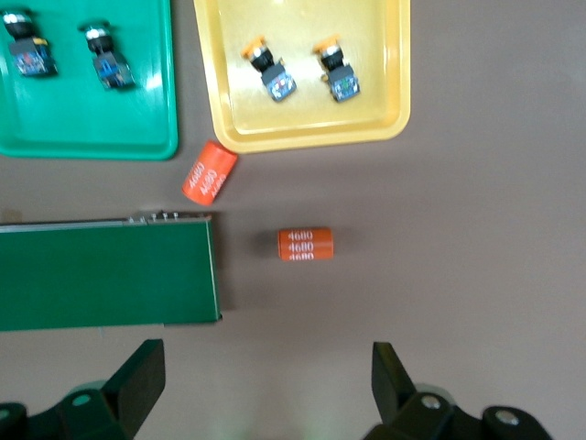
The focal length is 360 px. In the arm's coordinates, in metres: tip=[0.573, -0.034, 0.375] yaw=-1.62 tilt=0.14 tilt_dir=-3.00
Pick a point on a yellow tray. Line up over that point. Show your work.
Yellow tray: pixel (251, 123)
Where the gripper would land: (278, 197)
Error right in the picture ≈ -0.035 m
Error up in the picture ≈ 0.107 m
Picture right, in the arm's axes = (cos(yaw), sin(yaw)) = (cos(-1.62), sin(-1.62)) = (-0.049, -0.999)
Picture up, in the arm's axes = (-sin(yaw), cos(yaw)) = (0.999, -0.049)
Move = error right · picture right + error up · picture up = -0.035 · (-0.049, -0.999) + 0.107 · (0.999, -0.049) = (0.109, 0.030) m
Goal = tip + move = (0.573, -0.034) + (0.109, 0.030) = (0.682, -0.004) m
Distance to move = √(0.109² + 0.030²) = 0.113 m
Lined up before moving (within 0.02 m)? 0.113 ≥ 0.02, so no
